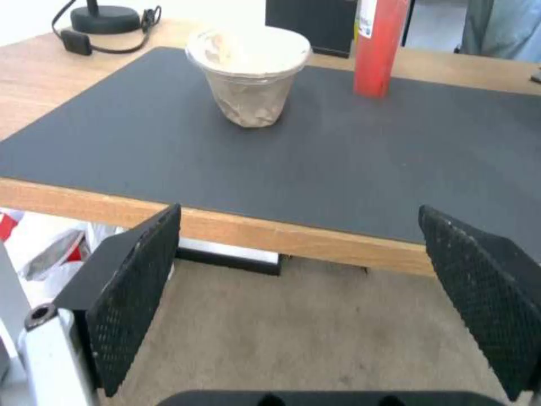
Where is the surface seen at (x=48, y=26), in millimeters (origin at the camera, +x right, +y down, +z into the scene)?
(-696, -417, 868)

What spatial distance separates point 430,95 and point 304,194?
36.1 centimetres

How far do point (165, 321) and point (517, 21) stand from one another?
1478 millimetres

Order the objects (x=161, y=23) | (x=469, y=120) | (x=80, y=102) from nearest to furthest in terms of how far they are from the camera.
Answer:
(x=80, y=102)
(x=469, y=120)
(x=161, y=23)

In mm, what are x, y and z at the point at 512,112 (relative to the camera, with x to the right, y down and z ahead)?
(402, -113, 457)

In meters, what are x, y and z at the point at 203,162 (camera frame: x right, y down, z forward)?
(-0.071, -0.033, 0.295)

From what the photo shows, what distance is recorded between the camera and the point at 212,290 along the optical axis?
1.139m

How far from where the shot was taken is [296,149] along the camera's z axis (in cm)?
32.7

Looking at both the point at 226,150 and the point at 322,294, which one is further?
the point at 322,294

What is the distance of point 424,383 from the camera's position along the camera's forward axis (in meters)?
0.972

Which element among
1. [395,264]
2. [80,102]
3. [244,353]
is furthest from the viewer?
[244,353]

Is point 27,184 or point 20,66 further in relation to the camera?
point 20,66

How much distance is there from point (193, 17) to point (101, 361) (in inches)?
34.29

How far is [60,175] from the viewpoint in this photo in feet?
0.864

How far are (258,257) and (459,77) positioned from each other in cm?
85.1

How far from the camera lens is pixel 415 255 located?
0.762 ft

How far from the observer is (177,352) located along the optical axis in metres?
0.960

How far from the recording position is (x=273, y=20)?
0.632 meters

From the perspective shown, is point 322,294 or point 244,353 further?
point 322,294

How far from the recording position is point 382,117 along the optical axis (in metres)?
0.405

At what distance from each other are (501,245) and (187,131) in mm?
314

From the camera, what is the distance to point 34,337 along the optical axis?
0.062 m

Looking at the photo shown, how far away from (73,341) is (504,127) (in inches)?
21.23
